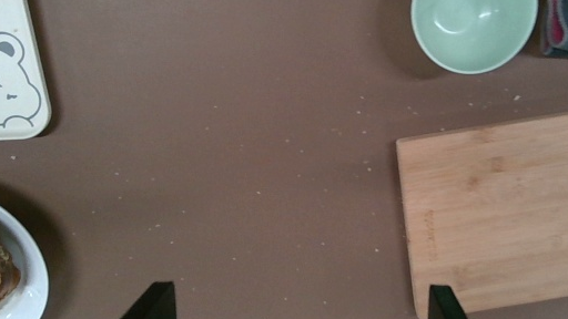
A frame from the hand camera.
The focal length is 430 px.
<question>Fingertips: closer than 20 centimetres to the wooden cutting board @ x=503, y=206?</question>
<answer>no</answer>
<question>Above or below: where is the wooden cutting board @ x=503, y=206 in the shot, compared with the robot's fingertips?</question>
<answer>above</answer>
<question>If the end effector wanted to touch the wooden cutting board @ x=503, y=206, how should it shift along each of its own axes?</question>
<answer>right 21.1 centimetres, then down 5.8 centimetres, then forward 33.0 centimetres</answer>
